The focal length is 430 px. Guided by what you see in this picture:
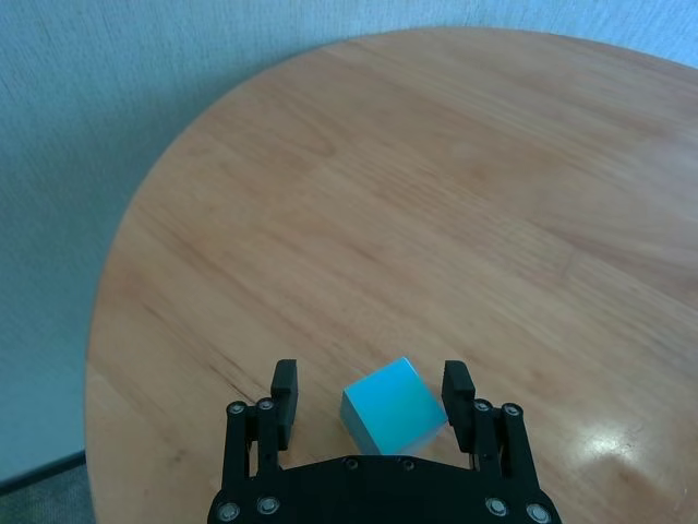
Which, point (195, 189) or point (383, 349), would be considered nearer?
point (383, 349)

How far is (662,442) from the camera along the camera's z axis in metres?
0.193

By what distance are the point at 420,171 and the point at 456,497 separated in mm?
228

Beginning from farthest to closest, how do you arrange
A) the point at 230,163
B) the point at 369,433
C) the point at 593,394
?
the point at 230,163 → the point at 593,394 → the point at 369,433

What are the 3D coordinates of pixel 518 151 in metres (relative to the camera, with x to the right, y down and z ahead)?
(0.130, -0.085, 0.316)

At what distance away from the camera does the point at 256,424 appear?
0.458ft

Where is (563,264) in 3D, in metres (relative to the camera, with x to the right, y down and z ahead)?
(0.130, -0.001, 0.253)

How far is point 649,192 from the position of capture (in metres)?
0.298

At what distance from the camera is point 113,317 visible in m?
0.213

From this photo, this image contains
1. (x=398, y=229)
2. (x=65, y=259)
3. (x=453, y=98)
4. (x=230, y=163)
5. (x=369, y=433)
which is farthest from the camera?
(x=65, y=259)

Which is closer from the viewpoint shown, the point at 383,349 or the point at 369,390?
the point at 369,390

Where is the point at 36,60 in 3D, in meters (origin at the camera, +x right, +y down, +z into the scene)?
(-0.230, -0.154, 0.317)

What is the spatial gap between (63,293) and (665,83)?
659 mm

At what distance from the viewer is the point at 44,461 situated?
2.462ft

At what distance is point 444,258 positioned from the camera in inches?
9.84

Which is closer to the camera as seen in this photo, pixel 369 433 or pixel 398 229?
pixel 369 433

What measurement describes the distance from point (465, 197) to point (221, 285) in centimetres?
16.5

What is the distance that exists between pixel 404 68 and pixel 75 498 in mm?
936

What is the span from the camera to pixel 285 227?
25.6 cm

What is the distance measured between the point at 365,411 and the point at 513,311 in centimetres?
11.2

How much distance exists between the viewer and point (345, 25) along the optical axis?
39.7 cm

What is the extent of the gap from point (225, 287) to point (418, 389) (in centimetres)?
11.6

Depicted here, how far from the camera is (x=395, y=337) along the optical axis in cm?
21.6
